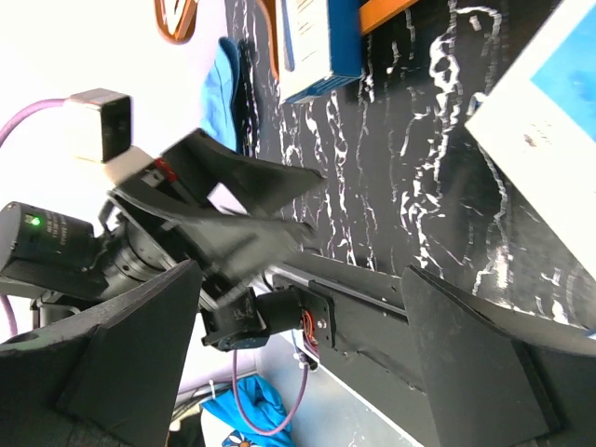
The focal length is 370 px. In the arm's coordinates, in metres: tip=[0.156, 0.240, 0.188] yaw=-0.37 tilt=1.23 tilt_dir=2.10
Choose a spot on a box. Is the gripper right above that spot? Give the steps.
Box: pixel (319, 39)
Spot straight below the gripper: (561, 229)
Error right in the picture ~ -0.182 m
Error up in the picture ~ 0.137 m
Picture right, in the arm's axes = (cos(yaw), sin(yaw)) = (cos(-0.37), sin(-0.37)) = (0.932, -0.362)
Picture up, in the arm's axes = (-sin(yaw), cos(yaw)) = (0.362, 0.932)
Move = error right * picture right + error up * picture up = -0.182 * (0.932, -0.362) + 0.137 * (0.362, 0.932) = (-0.120, 0.194) m
New position = tip + move = (0.156, 0.240) + (-0.120, 0.194) = (0.036, 0.434) m
Length of the move = sqrt((-0.120)**2 + 0.194**2) = 0.228 m
Lined up (within 0.02 m)? 0.228 >= 0.02, so no
